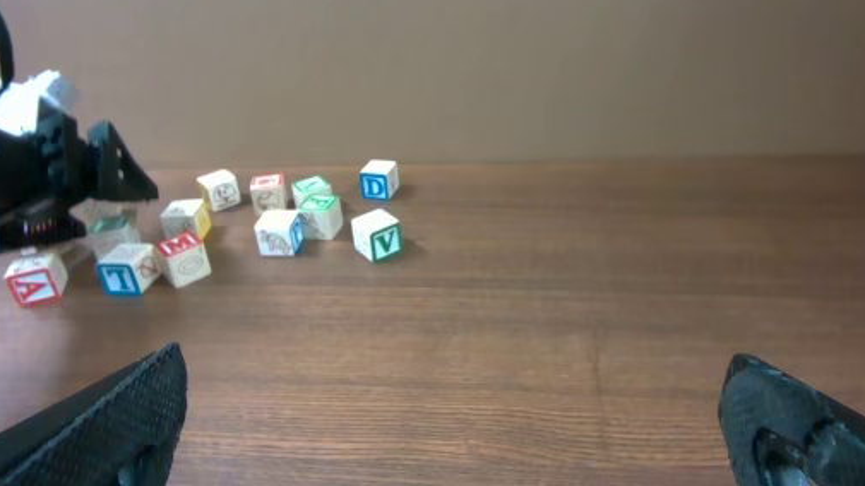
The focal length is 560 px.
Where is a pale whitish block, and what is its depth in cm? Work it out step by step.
Pixel: (319, 209)
Edge pixels: (320, 195), (320, 238)
Size in pixels = 238 - 195 = 43 px
Actual size: about 3.8 cm
Depth = focal length * actual size / size in pixels = 560 * 3.8 / 43 = 49.5 cm
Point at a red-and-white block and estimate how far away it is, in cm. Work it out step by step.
Pixel: (35, 272)
Edge pixels: (32, 258), (41, 303)
Size in pixels = sqrt((41 - 32)^2 + (303 - 258)^2) = 46 px
Actual size: about 3.7 cm
Depth = focal length * actual size / size in pixels = 560 * 3.7 / 46 = 45.0 cm
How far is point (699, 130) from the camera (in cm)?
60.3
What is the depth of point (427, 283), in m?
0.430
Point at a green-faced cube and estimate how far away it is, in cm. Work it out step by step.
Pixel: (377, 230)
Edge pixels: (369, 212), (384, 257)
Size in pixels = sqrt((384 - 369)^2 + (257 - 212)^2) = 47 px
Actual size: about 4.0 cm
Depth = focal length * actual size / size in pixels = 560 * 4.0 / 47 = 47.7 cm
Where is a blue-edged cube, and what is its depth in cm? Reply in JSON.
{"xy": [381, 170], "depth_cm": 54.9}
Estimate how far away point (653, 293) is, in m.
0.403
